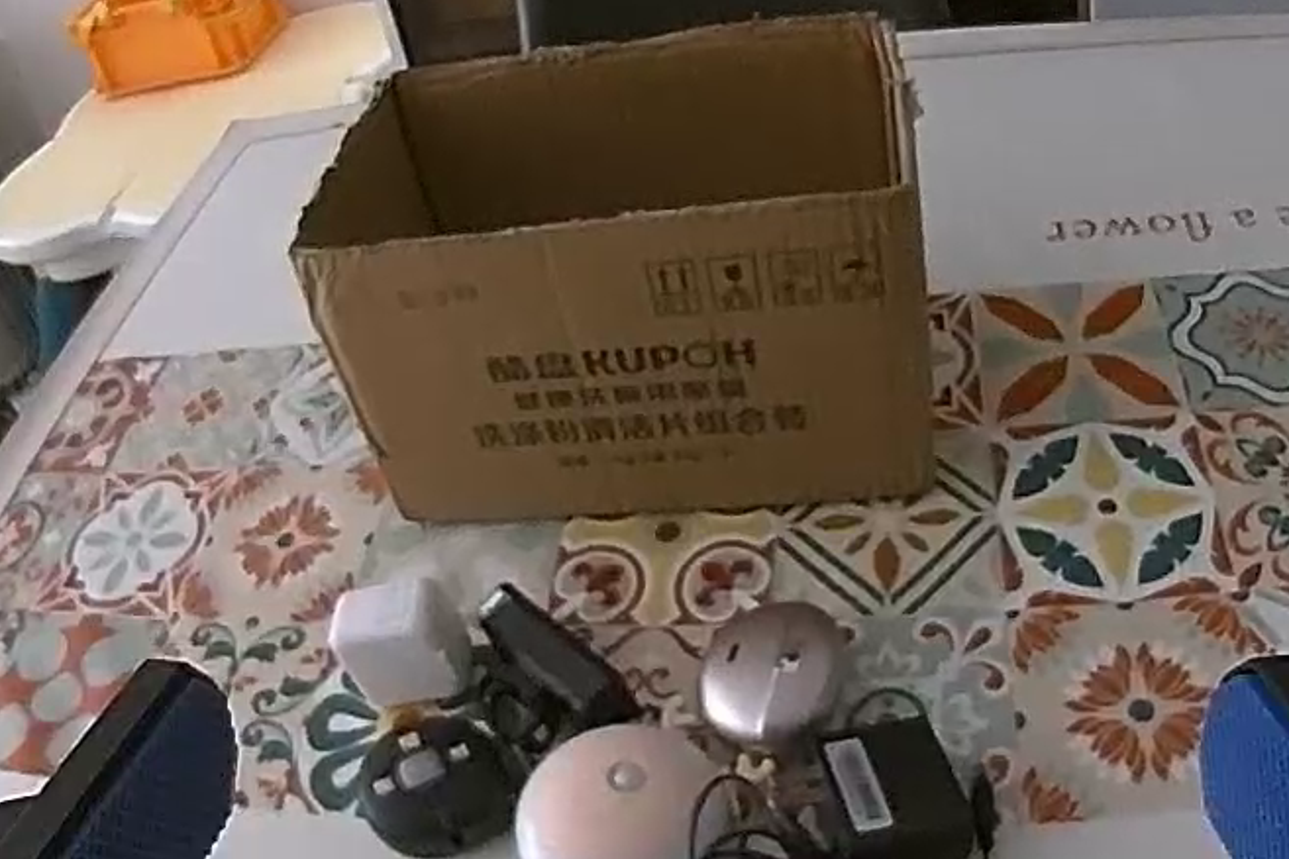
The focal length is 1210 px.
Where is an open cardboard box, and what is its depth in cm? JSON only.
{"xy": [642, 287], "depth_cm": 42.5}
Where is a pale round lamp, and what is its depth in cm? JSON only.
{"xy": [613, 826], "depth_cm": 36.1}
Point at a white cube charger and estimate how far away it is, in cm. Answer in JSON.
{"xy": [397, 640], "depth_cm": 42.3}
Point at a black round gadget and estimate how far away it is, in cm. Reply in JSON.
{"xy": [436, 797], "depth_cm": 38.5}
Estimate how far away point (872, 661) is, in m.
0.434
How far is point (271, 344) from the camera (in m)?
0.662
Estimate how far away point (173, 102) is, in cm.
162.5
